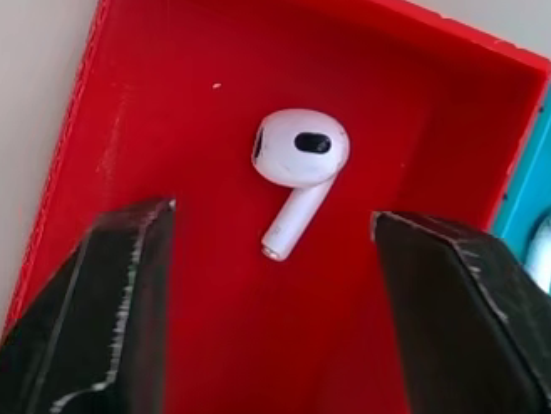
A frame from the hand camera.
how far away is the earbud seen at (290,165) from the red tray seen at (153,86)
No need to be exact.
30 mm
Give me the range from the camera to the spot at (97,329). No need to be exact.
66 mm
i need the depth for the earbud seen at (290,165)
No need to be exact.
123 mm
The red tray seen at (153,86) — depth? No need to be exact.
122 mm
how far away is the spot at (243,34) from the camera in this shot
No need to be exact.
124 mm
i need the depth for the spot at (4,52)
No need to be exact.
115 mm
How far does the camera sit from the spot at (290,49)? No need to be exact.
127 mm
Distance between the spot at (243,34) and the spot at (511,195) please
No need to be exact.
56 mm
